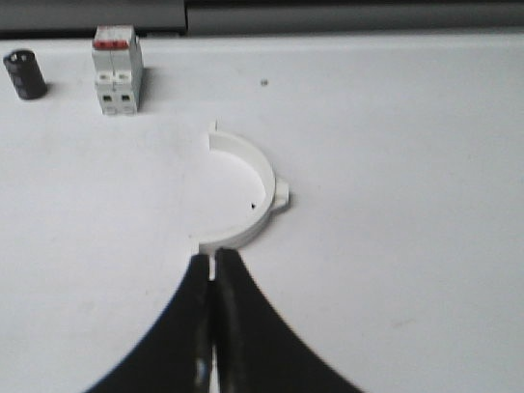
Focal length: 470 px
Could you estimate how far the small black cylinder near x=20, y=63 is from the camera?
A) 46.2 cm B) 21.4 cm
A)

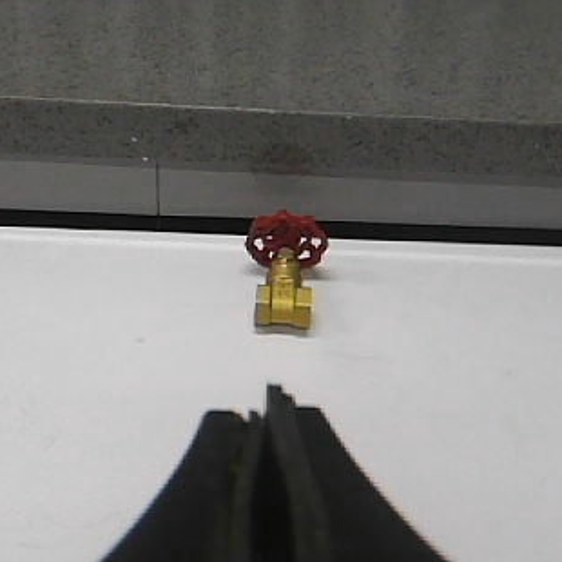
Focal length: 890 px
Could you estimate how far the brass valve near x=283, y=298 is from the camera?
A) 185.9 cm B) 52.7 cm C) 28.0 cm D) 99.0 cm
B)

